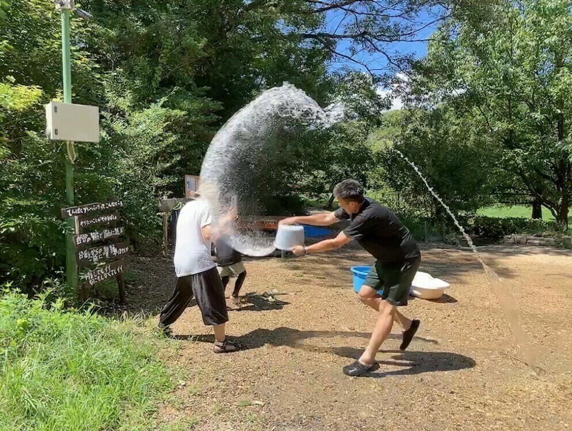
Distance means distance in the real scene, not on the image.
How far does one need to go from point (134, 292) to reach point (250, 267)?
2551mm

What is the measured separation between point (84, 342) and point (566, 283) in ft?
24.4

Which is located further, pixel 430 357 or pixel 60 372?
pixel 430 357

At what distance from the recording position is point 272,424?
113 inches

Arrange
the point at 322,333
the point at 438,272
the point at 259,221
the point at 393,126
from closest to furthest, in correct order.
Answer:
the point at 322,333, the point at 259,221, the point at 438,272, the point at 393,126

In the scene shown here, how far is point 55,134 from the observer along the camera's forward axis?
4.31 metres

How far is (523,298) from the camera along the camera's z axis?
21.0 feet

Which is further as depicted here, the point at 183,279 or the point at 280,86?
the point at 280,86

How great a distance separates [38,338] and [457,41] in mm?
15083

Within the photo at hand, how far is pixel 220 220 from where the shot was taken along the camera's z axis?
398cm

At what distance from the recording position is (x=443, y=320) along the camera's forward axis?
5250mm

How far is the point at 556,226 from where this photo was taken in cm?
1480

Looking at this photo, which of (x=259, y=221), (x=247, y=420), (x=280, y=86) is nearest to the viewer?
(x=247, y=420)

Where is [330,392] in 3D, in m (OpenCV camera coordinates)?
(0.33, 1.31, 3.31)

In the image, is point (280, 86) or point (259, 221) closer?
point (259, 221)

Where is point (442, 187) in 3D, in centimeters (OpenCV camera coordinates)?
(493, -90, 1413)

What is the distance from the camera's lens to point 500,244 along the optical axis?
45.1 feet

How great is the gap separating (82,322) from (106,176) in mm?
2294

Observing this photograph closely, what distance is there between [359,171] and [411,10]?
17.0 feet

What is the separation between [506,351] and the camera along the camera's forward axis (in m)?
4.29

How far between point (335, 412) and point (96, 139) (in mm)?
3582

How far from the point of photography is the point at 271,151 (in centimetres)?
971

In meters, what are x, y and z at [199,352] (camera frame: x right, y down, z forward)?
(-0.76, 1.21, 3.96)
